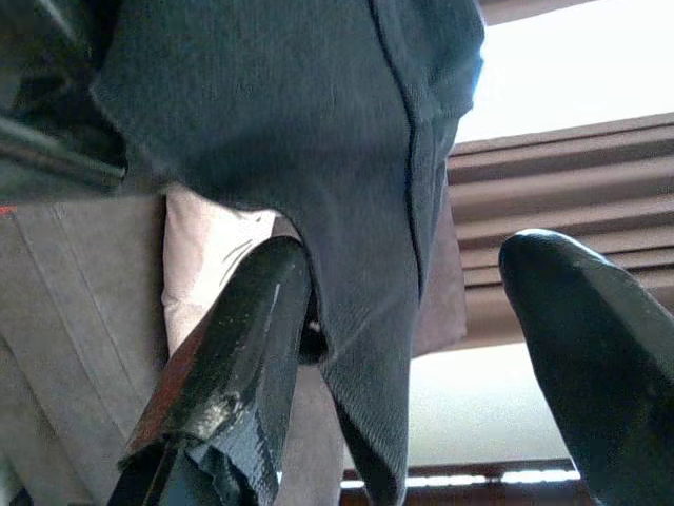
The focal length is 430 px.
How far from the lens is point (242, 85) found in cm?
9.1

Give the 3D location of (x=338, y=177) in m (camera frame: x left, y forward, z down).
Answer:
(0.000, 0.111, -0.019)

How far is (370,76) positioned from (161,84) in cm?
5.8

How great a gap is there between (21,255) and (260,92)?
1.864ft

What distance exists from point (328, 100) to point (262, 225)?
1.795ft

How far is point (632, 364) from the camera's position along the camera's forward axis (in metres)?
0.063

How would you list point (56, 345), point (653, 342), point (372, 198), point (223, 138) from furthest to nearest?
1. point (56, 345)
2. point (372, 198)
3. point (223, 138)
4. point (653, 342)

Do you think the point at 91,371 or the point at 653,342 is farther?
the point at 91,371

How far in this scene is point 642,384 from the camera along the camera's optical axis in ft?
0.202

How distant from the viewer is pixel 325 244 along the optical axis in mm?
102

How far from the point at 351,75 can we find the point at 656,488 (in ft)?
0.339

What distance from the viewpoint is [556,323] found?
3.24 inches

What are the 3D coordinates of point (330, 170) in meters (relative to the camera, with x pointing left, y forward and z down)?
(0.002, 0.109, -0.021)

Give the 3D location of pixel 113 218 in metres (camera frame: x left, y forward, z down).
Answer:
(0.296, 0.556, -0.042)

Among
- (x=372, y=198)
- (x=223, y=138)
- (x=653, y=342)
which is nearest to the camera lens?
(x=653, y=342)

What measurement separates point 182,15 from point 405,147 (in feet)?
0.233

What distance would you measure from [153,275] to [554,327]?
1.977 feet

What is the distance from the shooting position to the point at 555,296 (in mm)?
82

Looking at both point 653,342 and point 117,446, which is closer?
point 653,342

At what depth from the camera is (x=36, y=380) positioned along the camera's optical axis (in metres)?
0.605

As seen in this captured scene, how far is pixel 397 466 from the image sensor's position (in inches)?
4.48

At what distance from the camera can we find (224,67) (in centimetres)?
8.6

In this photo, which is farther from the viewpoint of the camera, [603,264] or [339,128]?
[339,128]
